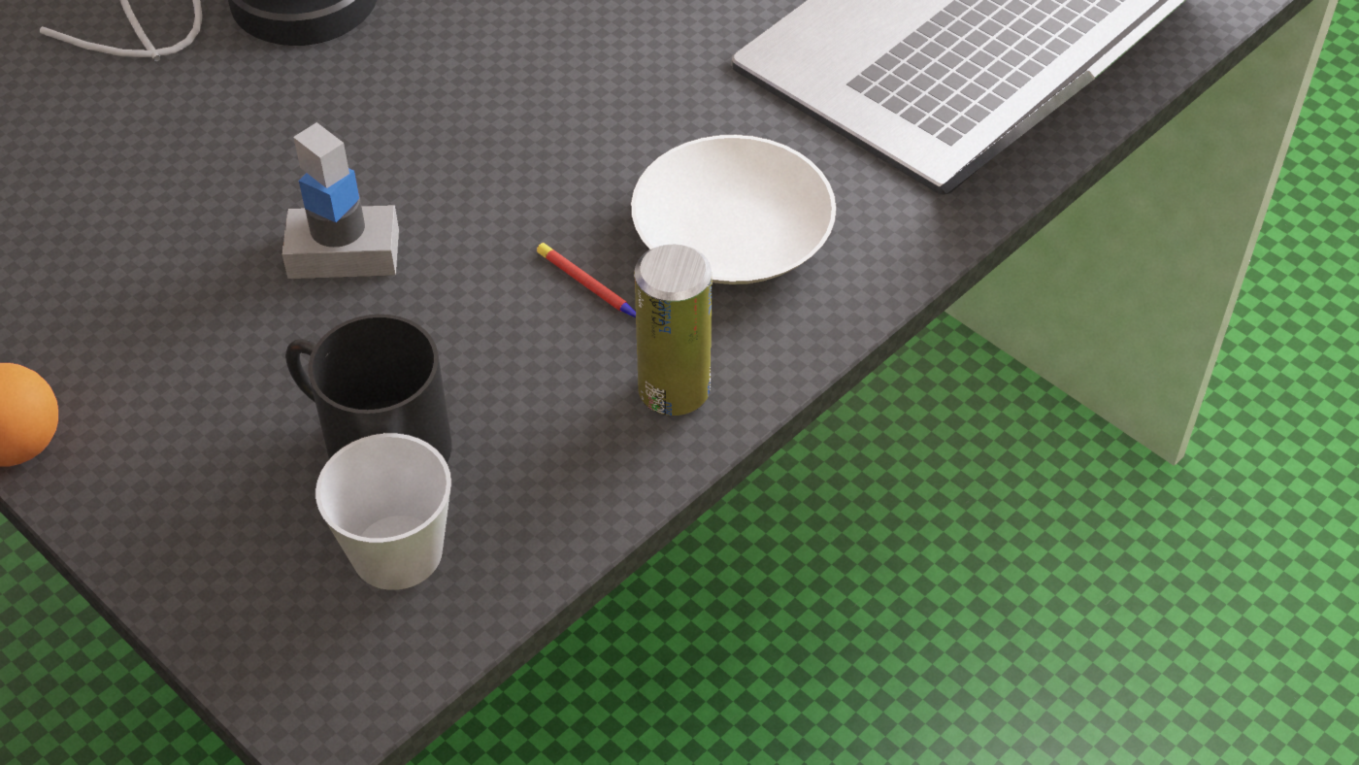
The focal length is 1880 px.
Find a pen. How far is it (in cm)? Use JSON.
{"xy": [585, 280], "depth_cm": 145.0}
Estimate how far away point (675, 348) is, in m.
1.311
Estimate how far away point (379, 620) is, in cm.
126.5
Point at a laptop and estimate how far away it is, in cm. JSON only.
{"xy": [941, 71], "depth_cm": 159.4}
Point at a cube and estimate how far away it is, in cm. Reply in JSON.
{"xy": [330, 196], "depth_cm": 139.7}
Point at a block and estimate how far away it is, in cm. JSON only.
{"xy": [321, 155], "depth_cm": 137.6}
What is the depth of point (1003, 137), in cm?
142.4
